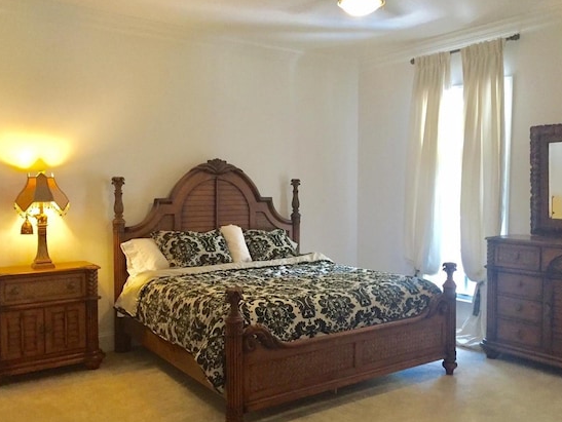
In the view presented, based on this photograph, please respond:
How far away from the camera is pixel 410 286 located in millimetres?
3900

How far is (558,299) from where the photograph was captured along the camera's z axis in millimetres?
3994

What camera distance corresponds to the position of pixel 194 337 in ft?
11.1

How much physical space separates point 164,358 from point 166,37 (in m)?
2.65

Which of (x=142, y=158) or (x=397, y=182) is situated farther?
(x=397, y=182)

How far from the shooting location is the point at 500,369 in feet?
13.6

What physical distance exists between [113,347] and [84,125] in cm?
177

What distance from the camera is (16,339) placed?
12.8 feet

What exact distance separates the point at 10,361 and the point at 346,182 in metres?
3.57

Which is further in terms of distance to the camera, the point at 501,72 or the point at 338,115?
the point at 338,115

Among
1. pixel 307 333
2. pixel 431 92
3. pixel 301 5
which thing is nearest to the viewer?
pixel 307 333

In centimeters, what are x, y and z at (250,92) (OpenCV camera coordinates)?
(-28, -109, 541)

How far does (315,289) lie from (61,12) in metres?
2.83

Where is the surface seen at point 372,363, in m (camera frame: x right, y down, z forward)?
(0.58, 0.96, 3.67)

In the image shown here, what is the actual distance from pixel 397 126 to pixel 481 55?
1151mm

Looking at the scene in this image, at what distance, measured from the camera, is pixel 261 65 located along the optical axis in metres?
5.47

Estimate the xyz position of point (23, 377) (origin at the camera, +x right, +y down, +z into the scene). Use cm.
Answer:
(-178, 115, 405)

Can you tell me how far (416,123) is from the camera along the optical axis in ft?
17.7

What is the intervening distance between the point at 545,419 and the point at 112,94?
150 inches

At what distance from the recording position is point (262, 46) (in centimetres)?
544

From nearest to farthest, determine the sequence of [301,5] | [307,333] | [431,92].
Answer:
[307,333], [301,5], [431,92]

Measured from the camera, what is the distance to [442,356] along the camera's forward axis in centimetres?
403

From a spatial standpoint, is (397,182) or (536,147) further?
(397,182)
